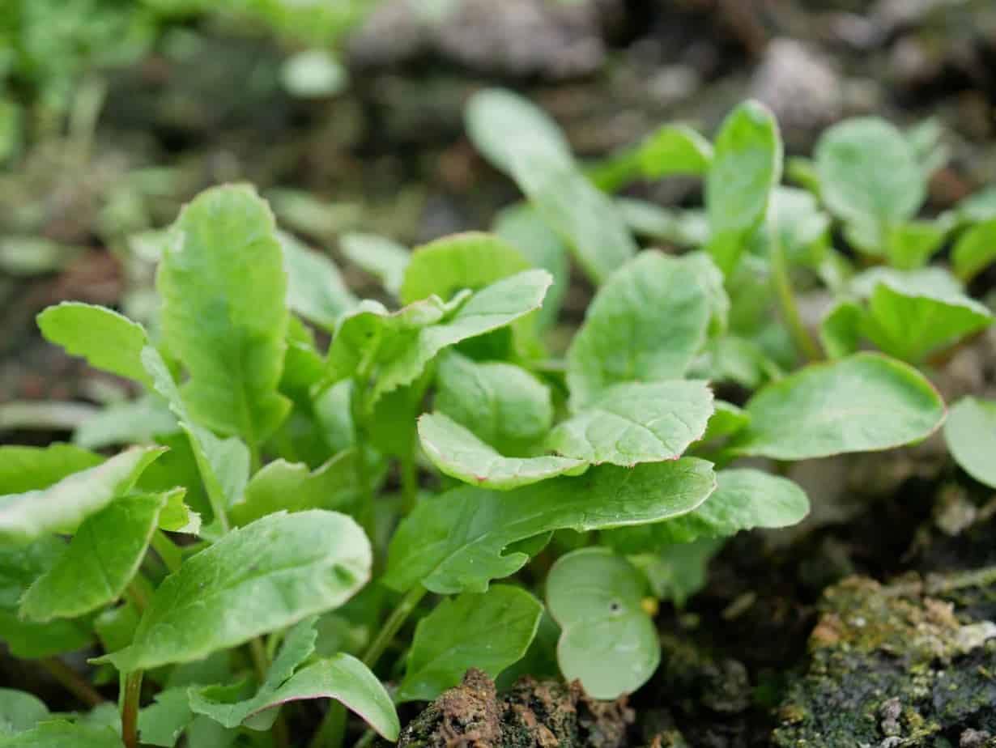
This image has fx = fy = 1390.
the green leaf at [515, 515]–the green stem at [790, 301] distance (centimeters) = 9.4
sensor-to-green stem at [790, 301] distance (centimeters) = 29.0
